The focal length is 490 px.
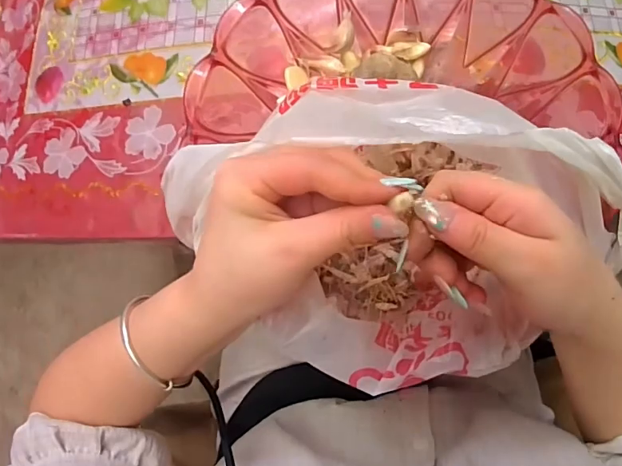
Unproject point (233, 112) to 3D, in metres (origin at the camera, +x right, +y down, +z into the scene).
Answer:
(-0.064, -0.098, 0.395)

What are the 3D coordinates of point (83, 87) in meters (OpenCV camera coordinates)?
(-0.218, -0.132, 0.417)

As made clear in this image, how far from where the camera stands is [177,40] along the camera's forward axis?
40.8 centimetres

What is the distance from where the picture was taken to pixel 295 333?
26.7 centimetres

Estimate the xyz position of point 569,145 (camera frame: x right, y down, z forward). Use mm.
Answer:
(130, -41, 220)

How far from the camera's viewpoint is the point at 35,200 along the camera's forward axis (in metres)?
0.413

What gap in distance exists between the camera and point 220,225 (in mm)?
218

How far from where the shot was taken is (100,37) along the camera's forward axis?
0.420 meters

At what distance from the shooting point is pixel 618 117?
0.259 meters

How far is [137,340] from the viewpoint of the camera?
0.263 meters

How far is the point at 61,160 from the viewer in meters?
0.415

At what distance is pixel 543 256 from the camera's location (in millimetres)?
184

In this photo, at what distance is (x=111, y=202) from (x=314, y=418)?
0.246m

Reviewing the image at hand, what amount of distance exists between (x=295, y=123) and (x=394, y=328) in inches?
5.40
